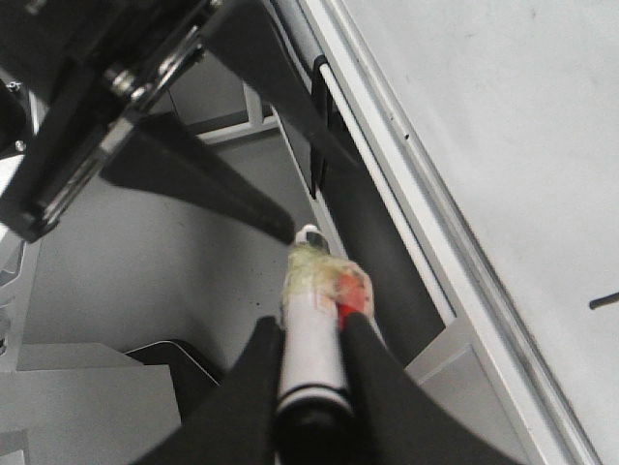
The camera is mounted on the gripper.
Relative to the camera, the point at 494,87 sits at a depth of 222 millimetres.
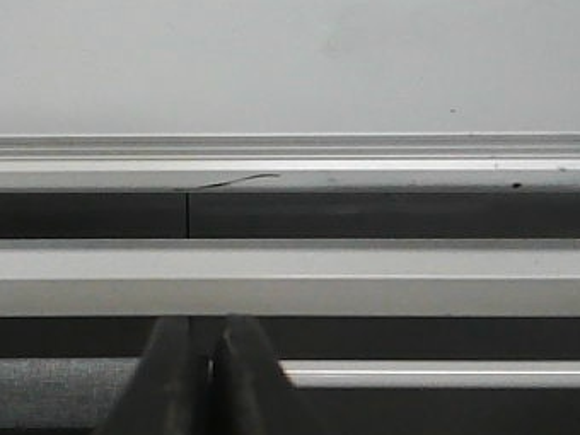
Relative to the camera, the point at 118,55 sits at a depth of 235 millimetres.
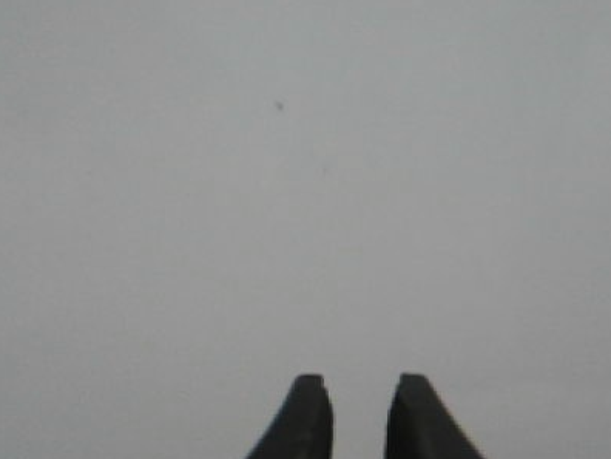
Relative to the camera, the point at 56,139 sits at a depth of 261 millimetres.
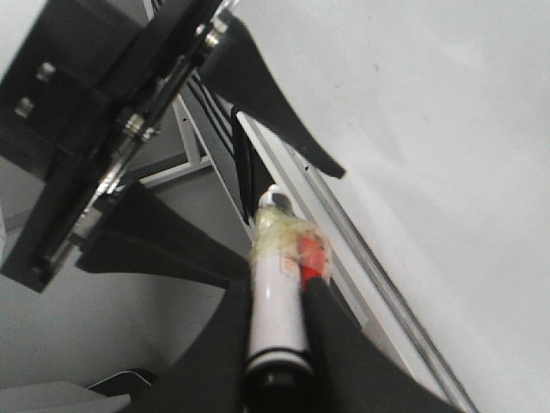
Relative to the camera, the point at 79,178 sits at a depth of 153 millimetres.
